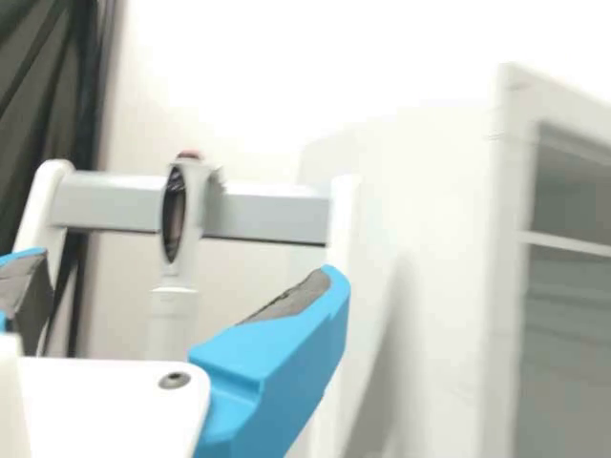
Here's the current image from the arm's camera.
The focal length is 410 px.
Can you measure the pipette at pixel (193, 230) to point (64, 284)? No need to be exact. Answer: 101 cm
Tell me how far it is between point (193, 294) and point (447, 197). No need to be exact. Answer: 21 cm
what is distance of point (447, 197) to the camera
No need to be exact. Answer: 33 cm
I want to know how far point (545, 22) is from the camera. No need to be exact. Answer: 68 cm
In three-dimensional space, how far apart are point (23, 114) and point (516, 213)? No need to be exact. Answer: 123 cm
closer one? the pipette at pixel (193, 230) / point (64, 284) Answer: The pipette at pixel (193, 230)
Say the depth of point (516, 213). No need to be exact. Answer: 30 cm
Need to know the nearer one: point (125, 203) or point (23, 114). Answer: Point (125, 203)
